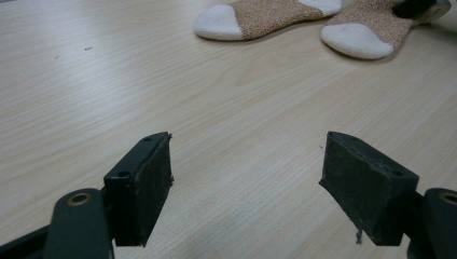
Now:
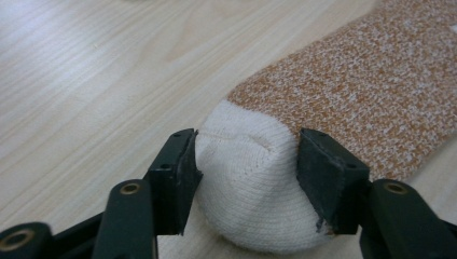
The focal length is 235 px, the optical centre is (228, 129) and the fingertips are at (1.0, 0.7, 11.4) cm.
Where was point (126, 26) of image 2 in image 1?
[207, 60]
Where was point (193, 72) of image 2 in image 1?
[254, 95]
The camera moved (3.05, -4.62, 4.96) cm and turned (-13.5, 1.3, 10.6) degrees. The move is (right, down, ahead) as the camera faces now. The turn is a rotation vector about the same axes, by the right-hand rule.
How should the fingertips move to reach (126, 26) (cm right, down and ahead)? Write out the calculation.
Same point in image 1: (207, 60)
Lens distortion: small
With the camera's turn undone = (207, 60) rotated by (13.5, -1.3, -10.6) degrees = (180, 0)
Parallax in x = 180 − 126 = 54 px
Pixels from centre = 180 − 228 = -48 px
Depth = (focal length × move right − pixels from centre × move ahead) / parallax = (235 × 3.05 − (-48) × 4.96) / 54 = (716.75 − (-238.08)) / 54 = 954.83 / 54 = 17.7 cm
Right of the camera ≈ -7.8 cm
Down from the camera ≈ -7.9 cm
Offset = (right, down, depth) − fingertips = (-7.8, -7.9, 17.7) − (1.0, 0.7, 11.4) = (-8.8, -8.6, 6.3) cm
Would closing now pinch that exact spot? no
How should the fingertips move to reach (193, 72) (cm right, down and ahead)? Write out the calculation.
Same point in image 1: (254, 95)
Lens distortion: small
With the camera's turn undone = (254, 95) rotated by (13.5, -1.3, -10.6) degrees = (238, 32)
Parallax in x = 238 − 193 = 45 px
Pixels from centre = 238 − 228 = 10 px
Depth = (focal length × move right − pixels from centre × move ahead) / parallax = (235 × 3.05 − 10 × 4.96) / 45 = (716.75 − 49.6) / 45 = 667.15 / 45 = 14.8 cm
Right of the camera = (x − centre x) × depth / focal length = (193 − 228) × 14.8 / 235 = -2.2 cm
Down from the camera = (y − centre y) × depth / focal length = (72 − 129) × 14.8 / 235 = -3.6 cm
Offset = (right, down, depth) − fingertips = (-2.2, -3.6, 14.8) − (1.0, 0.7, 11.4) = (-3.2, -4.3, 3.4) cm
Would closing now pinch that exact spot? no
